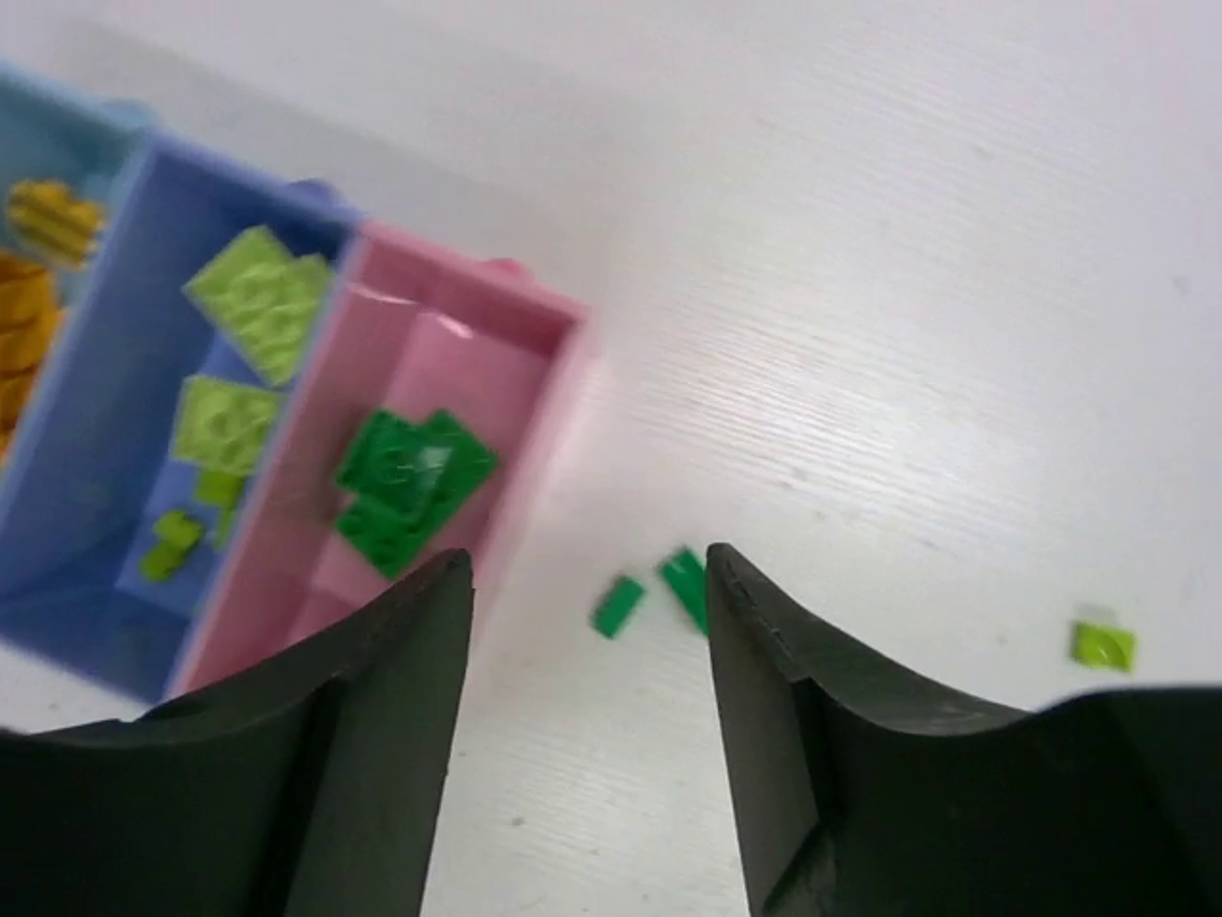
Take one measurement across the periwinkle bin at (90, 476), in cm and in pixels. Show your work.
Actual span: about 16.6 cm
Edges: (57, 662), (250, 171)
Apparent span = sqrt((250 - 57)^2 + (662 - 171)^2) = 528 px
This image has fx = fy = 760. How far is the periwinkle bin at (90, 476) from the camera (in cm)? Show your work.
Distance = focal length * actual span / apparent span = 760 * 16.6 / 528 = 23.9 cm
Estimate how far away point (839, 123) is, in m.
0.294
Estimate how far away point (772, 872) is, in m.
0.085
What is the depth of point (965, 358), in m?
0.293
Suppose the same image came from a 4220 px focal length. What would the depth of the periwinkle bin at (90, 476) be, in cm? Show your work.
Distance = focal length * actual span / apparent span = 4220 * 16.6 / 528 = 132.7 cm
